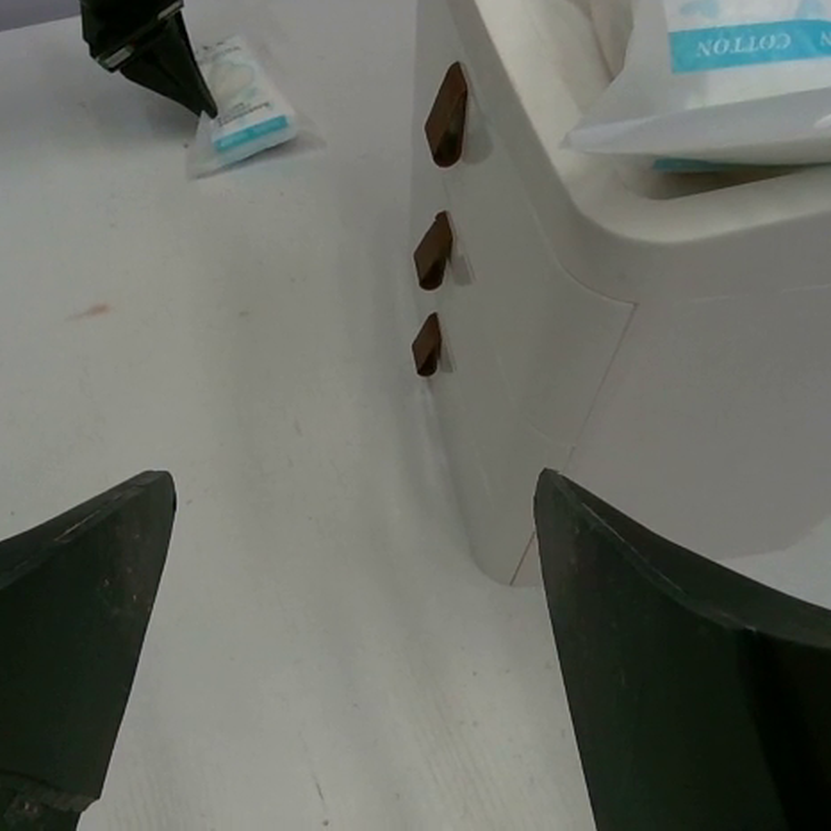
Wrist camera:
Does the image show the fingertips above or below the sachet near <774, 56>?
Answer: below
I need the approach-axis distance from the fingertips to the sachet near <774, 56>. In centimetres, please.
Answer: 8.1
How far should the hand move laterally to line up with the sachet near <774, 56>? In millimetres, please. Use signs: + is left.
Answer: -95
